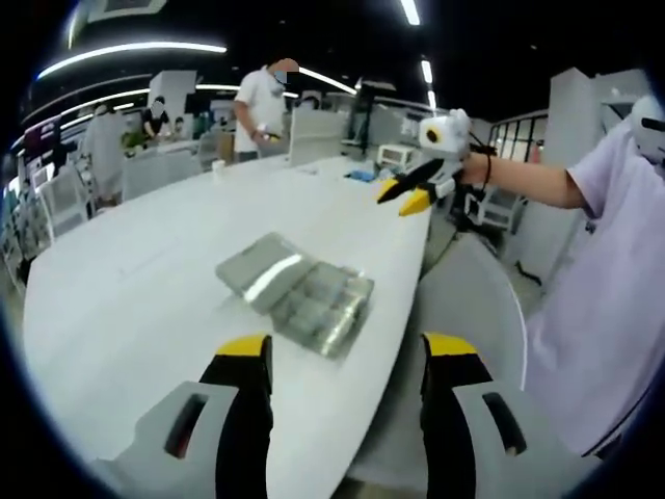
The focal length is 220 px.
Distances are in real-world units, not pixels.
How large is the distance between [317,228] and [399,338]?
15.83 inches

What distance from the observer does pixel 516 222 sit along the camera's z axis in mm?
2107

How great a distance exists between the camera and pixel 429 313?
0.39 meters

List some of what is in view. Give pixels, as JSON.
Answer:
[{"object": "clear plastic compartment box", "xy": [301, 285]}, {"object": "white table", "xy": [136, 303]}]

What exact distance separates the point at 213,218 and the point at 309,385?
0.58 metres

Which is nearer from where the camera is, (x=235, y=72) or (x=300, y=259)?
(x=300, y=259)

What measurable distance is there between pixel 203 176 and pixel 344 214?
866 mm

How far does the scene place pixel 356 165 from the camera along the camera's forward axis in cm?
156.7

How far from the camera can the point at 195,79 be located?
3.32 metres

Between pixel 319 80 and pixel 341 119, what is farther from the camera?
pixel 319 80

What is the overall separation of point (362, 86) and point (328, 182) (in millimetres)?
1533

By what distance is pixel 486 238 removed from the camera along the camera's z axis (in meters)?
2.31

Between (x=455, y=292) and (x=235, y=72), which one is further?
(x=235, y=72)

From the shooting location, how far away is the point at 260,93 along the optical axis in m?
1.34

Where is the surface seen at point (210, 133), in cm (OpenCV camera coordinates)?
(-180.7, -149.1, 238.5)

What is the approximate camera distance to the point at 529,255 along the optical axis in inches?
74.33

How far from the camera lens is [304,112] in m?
1.19

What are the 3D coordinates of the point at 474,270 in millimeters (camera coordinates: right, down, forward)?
(234, 51, 338)
